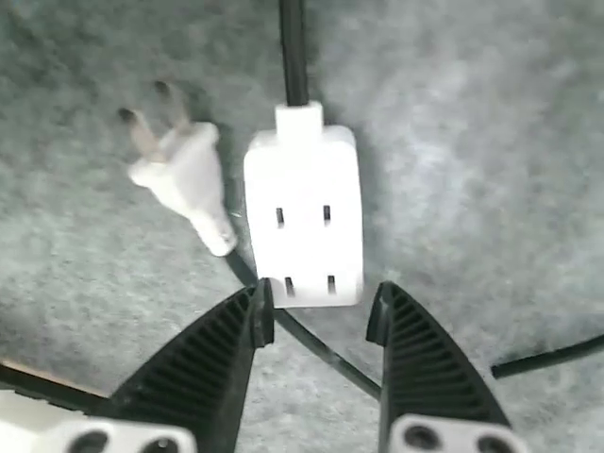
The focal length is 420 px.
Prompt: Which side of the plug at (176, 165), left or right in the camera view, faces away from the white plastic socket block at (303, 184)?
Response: Left.

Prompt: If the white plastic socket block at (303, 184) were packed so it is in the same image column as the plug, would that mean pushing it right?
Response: No.

